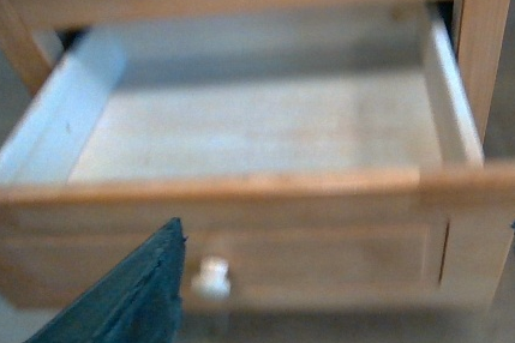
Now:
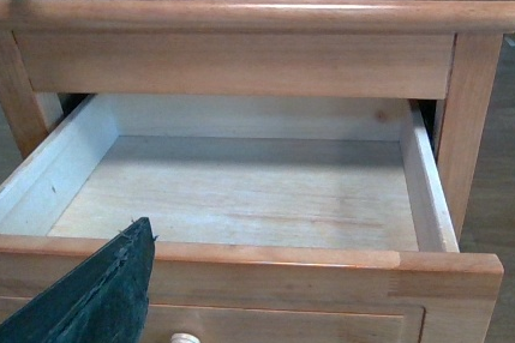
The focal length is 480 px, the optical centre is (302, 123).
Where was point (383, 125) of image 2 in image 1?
[398, 24]
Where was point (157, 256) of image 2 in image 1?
[170, 193]
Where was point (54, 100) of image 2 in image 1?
[51, 36]
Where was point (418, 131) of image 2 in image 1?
[435, 29]
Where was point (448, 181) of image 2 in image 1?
[470, 80]
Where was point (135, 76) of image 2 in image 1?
[127, 2]
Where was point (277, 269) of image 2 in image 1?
[293, 196]
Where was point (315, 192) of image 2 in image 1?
[331, 103]
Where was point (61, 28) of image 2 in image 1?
out of view
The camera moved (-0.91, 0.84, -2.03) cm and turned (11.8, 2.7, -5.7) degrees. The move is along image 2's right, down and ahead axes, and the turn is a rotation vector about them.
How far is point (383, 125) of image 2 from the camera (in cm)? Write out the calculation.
Match in image 1: (398, 24)
Lens distortion: small
Without the rotation = (398, 24) rotated by (-11.8, -2.7, 5.7) degrees = (377, 133)
Shift in y = 133 − 125 = 8 px, too small to triangulate
Depth by eye ≈ 52.6 cm
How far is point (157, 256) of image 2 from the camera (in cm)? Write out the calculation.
Match in image 1: (170, 193)
Lens distortion: small
Without the rotation = (170, 193) rotated by (-11.8, -2.7, 5.7) degrees = (126, 284)
Shift in x = 126 − 157 = -31 px
Pixels from centre = 126 − 302 = -176 px
Depth = (focal length × move right − pixels from centre × move ahead) / shift = (480 × (-0.91) − (-176) × (-2.03)) / (-31) = (-436.8 − 357.28) / (-31) = -794.08 / (-31) = 25.6 cm
